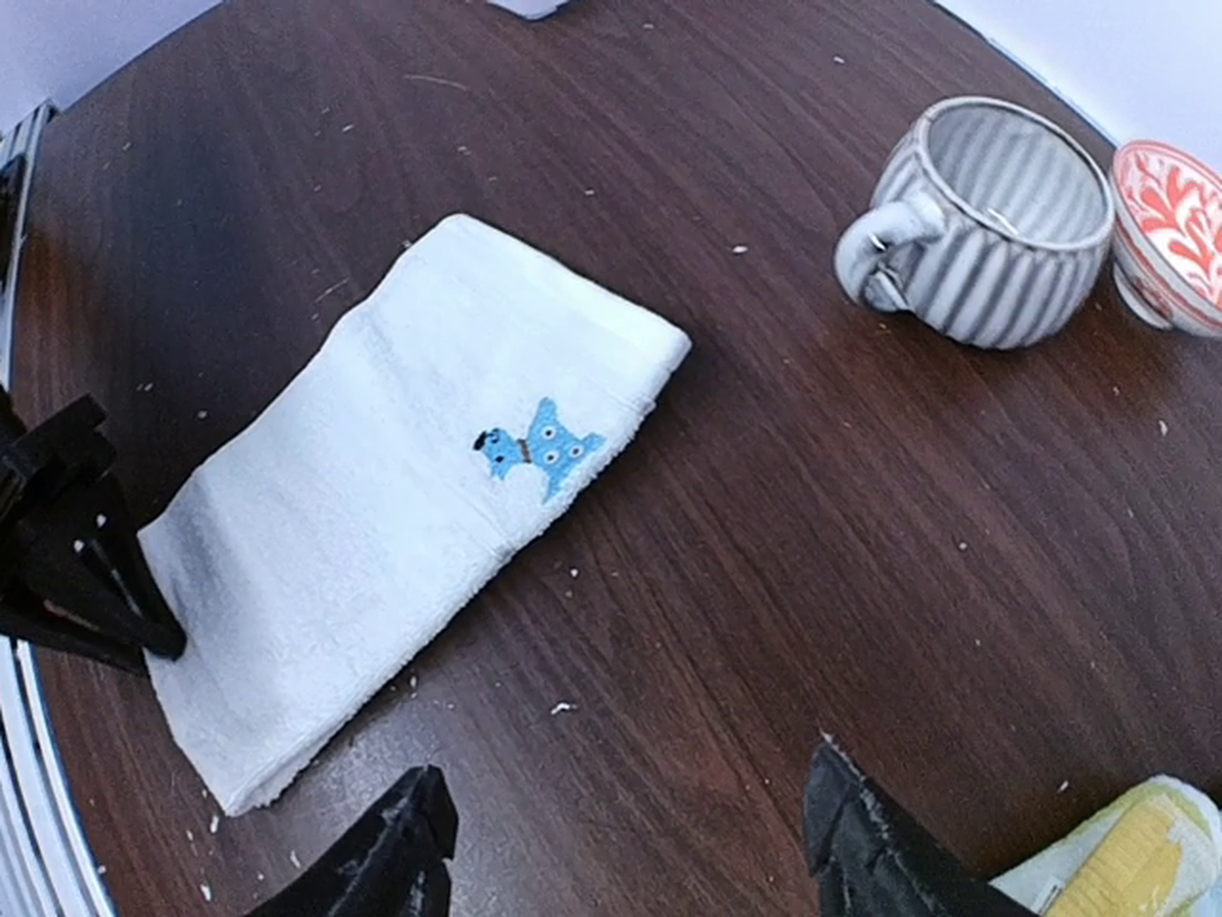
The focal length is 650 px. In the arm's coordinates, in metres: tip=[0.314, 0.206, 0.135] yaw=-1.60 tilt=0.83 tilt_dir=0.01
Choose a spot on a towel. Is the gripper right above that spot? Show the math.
Towel: at (485, 383)
Going straight down, the gripper lands at: (645, 762)
Offset right in the picture: about -0.059 m
Offset up in the picture: about 0.139 m
Picture right, in the arm's axes = (cos(yaw), sin(yaw)) = (cos(-1.60), sin(-1.60)) = (-0.029, -1.000)
Picture up, in the arm's axes = (-sin(yaw), cos(yaw)) = (1.000, -0.029)
Move = offset right * picture right + offset up * picture up = -0.059 * (-0.029, -1.000) + 0.139 * (1.000, -0.029) = (0.141, 0.055) m
Goal = tip + move = (0.314, 0.206) + (0.141, 0.055) = (0.455, 0.261) m
Distance to move = sqrt(0.141^2 + 0.055^2) = 0.151 m
Lined up (within 0.02 m)? 0.151 >= 0.02, so no
